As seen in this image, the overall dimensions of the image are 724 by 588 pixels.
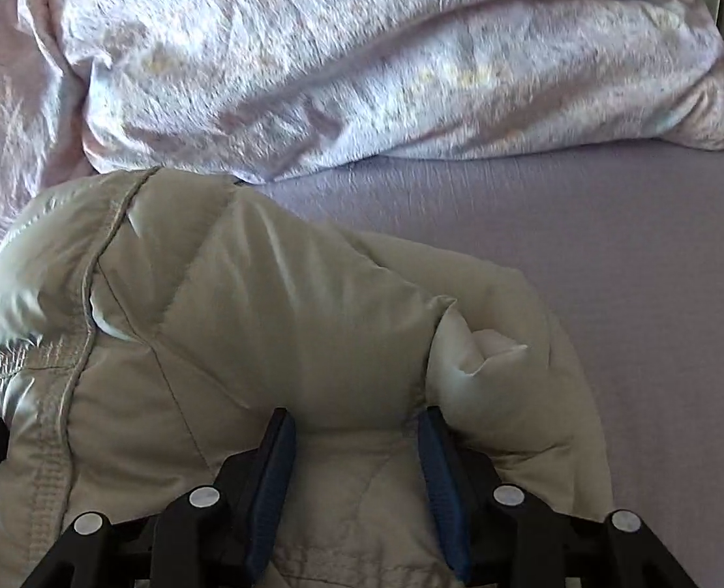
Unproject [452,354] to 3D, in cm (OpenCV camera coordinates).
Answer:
(2.4, 1.6, 10.4)

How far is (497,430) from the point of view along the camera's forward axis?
9.7 centimetres

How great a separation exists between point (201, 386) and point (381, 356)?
0.052 meters

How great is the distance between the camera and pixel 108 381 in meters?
0.093

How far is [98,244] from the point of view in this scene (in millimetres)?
110

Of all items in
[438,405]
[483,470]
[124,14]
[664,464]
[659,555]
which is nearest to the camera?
[659,555]

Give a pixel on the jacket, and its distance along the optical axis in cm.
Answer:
(230, 315), 10.9 cm

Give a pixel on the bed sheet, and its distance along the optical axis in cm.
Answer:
(654, 302), 18.9 cm

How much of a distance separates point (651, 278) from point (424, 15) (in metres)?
0.214

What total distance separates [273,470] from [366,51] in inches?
10.01

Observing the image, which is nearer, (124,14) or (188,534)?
(188,534)

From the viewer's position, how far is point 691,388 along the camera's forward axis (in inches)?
6.17

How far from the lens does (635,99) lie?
0.729ft

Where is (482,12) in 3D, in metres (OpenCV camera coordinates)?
(0.080, -0.191, 0.214)

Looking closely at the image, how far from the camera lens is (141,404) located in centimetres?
9.6

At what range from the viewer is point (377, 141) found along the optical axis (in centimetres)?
27.5

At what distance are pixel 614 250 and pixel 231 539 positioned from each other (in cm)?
24.7

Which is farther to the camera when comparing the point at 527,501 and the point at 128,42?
the point at 128,42

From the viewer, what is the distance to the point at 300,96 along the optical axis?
270mm
